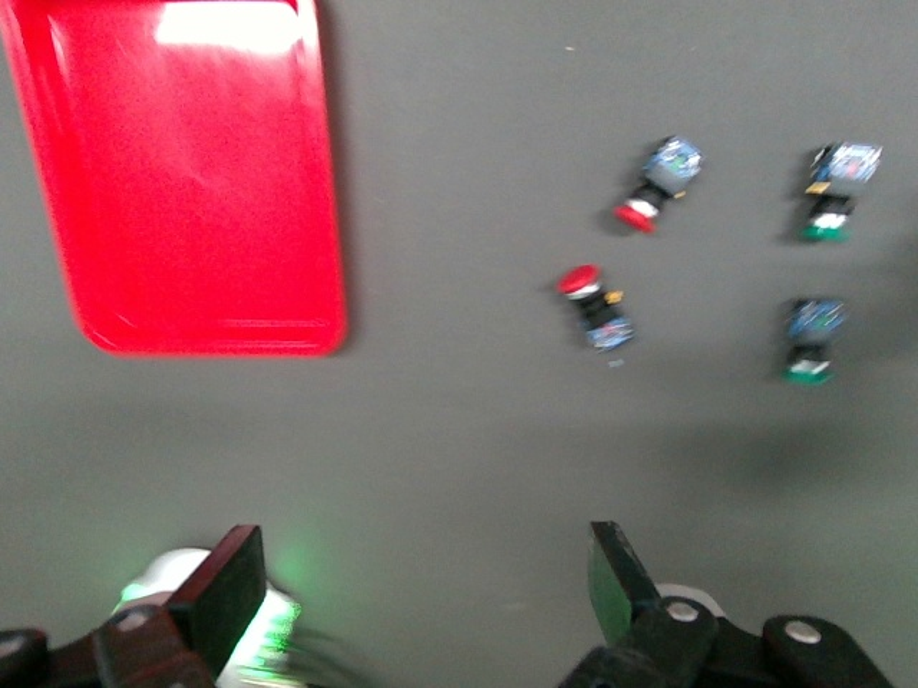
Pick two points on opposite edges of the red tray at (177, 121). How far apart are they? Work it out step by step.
Real size: about 26.6 cm
Opposite edges: (43, 188), (331, 162)
Size in pixels = sqrt((331 - 43)^2 + (188 - 162)^2) = 289 px
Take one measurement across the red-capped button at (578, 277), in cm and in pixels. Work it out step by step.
Real size: about 4.1 cm
Opposite edges: (557, 289), (598, 268)
Size in pixels = sqrt((598 - 557)^2 + (289 - 268)^2) = 46 px
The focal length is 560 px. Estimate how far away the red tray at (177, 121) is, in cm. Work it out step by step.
Depth = focal length * real size / size in pixels = 560 * 26.6 / 289 = 51.5 cm
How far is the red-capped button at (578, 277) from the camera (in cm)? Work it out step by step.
Depth = focal length * real size / size in pixels = 560 * 4.1 / 46 = 49.9 cm
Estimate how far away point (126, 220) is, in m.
0.532
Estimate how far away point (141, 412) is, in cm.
59.7
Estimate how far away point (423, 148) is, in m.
0.498
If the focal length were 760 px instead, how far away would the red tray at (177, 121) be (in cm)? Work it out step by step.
Depth = focal length * real size / size in pixels = 760 * 26.6 / 289 = 70.0 cm
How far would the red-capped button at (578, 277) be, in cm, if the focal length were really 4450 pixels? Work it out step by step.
Depth = focal length * real size / size in pixels = 4450 * 4.1 / 46 = 396.6 cm
